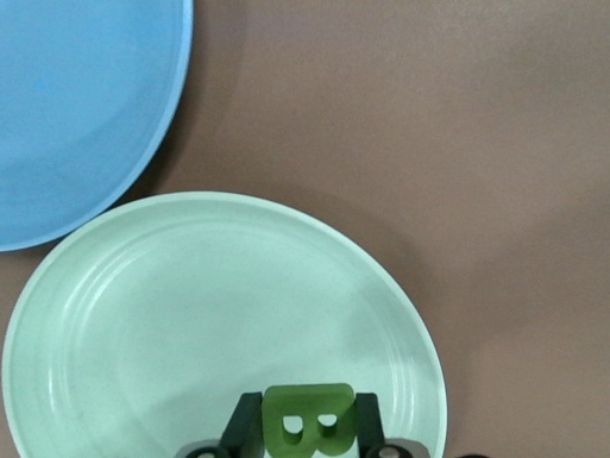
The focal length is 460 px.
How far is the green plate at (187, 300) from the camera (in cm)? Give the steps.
Physical size ≈ 18.2 cm
Opposite edges: (5, 352), (421, 320)
Size in the image = √((421 − 5)² + (352 − 320)²) = 417 px
Distance from the camera = focal length × physical size / size in the image = 460 × 18.2 / 417 = 20.1 cm
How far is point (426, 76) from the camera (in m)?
0.19
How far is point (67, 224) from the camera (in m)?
0.19
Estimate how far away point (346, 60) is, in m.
0.19
